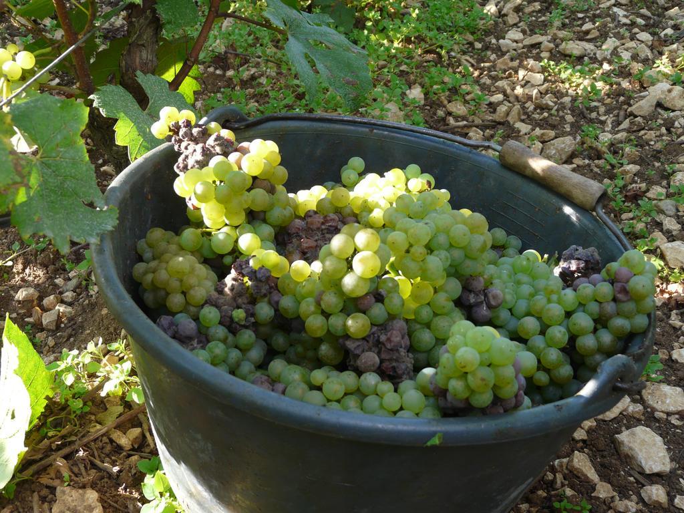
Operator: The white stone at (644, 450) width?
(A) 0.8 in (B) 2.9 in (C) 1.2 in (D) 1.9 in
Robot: (C) 1.2 in
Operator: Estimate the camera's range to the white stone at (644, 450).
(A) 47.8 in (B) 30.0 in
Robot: (B) 30.0 in
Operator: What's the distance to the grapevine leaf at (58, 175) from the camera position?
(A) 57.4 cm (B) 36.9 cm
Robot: (A) 57.4 cm
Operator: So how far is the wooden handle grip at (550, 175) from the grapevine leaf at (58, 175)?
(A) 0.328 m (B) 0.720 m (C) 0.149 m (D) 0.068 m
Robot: (A) 0.328 m
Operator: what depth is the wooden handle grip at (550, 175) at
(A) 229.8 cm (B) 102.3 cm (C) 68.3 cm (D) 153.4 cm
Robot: (C) 68.3 cm
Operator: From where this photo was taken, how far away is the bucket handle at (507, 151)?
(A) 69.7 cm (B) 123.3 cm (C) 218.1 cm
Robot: (A) 69.7 cm
